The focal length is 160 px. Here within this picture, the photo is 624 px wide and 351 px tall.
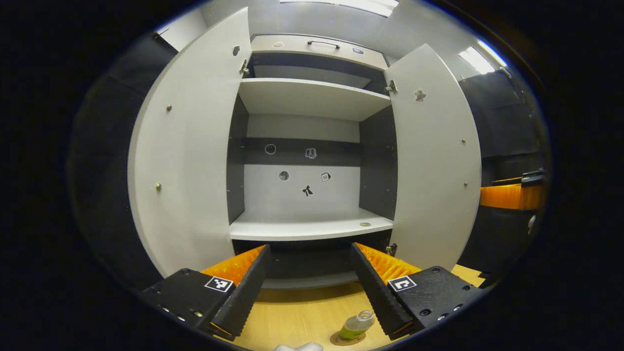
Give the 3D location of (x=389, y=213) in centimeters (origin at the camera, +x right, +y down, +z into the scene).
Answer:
(26.0, 14.5, 47.9)

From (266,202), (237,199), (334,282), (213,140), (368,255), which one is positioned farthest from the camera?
(266,202)

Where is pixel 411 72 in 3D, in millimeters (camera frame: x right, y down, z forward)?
(294, -346, 303)

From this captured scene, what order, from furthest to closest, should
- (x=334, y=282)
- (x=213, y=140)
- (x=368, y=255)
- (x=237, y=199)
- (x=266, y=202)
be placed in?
(x=266, y=202) > (x=237, y=199) > (x=334, y=282) > (x=213, y=140) > (x=368, y=255)

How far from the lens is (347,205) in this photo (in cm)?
68.2

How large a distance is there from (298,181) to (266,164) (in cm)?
14.8

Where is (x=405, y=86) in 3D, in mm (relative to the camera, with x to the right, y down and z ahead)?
(284, -307, 349)

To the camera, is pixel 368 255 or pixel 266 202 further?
pixel 266 202

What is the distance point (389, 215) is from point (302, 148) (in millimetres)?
437

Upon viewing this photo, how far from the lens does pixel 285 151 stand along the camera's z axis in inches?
24.42

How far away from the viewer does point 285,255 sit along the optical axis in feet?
1.77

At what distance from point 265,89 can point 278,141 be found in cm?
25.9

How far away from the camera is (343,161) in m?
0.68

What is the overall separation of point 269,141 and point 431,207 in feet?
1.97

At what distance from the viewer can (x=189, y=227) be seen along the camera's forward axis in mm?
157

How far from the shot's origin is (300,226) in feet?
1.43

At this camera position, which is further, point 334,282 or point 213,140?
point 334,282

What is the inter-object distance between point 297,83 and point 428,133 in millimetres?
380

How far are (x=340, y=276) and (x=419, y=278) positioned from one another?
450 millimetres

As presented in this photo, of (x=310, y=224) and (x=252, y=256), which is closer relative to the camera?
(x=252, y=256)

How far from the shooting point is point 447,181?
0.826 ft

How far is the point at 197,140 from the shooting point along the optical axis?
189 mm

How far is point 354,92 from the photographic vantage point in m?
0.41
